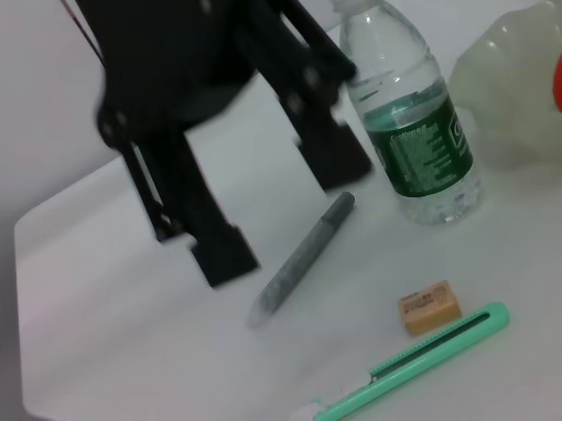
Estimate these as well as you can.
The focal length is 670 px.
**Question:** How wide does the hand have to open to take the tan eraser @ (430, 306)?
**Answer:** Roughly 2.4cm.

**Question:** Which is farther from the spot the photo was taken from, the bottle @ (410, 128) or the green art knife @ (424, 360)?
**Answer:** The bottle.

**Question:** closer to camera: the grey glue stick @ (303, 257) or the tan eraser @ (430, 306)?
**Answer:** The tan eraser.

